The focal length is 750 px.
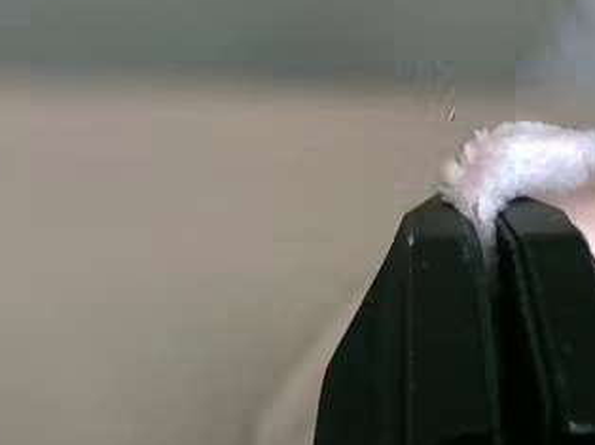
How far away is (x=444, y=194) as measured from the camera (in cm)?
8.8

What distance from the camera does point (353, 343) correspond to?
0.227 ft

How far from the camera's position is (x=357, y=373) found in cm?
6.6

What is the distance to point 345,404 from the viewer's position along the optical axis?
0.064 m

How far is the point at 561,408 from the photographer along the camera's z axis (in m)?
0.060

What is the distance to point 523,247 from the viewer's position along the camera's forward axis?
75mm

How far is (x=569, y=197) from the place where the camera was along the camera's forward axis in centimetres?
10.6

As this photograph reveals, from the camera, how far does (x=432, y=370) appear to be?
63mm
